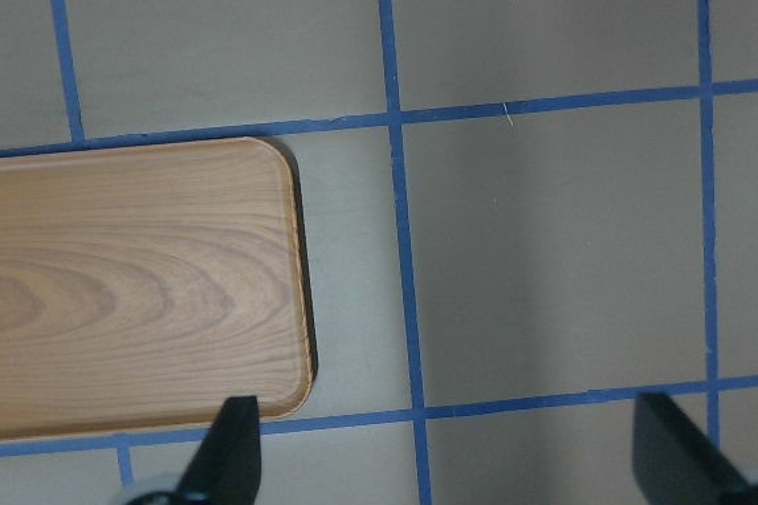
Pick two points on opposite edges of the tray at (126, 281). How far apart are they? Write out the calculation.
Real size ~ 22.5 cm
Opposite edges: (120, 149), (143, 426)
Apparent size = sqrt((143 - 120)**2 + (426 - 149)**2) = 278 px
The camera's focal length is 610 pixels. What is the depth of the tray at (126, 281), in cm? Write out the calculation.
Depth = focal length * real size / apparent size = 610 * 22.5 / 278 = 49.4 cm
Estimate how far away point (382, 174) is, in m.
0.478
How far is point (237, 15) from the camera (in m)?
0.463
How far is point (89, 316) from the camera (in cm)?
48.5
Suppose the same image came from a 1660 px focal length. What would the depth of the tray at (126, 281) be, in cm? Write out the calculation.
Depth = focal length * real size / apparent size = 1660 * 22.5 / 278 = 134.4 cm
